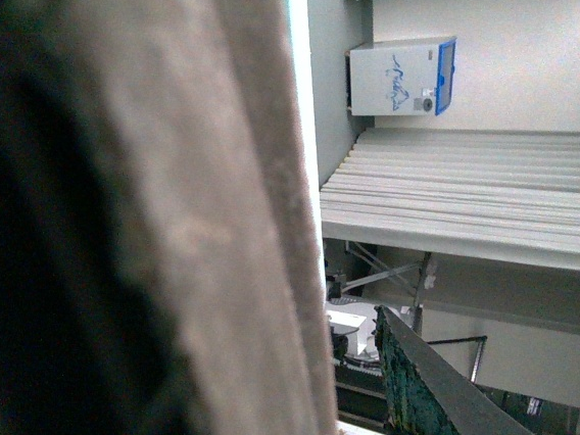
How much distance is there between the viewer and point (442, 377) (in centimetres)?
7.3

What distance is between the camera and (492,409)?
0.07 m

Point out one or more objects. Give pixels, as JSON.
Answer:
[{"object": "blurry brown something", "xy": [194, 235]}]

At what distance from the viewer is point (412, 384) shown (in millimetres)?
77

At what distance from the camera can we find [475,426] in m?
0.06
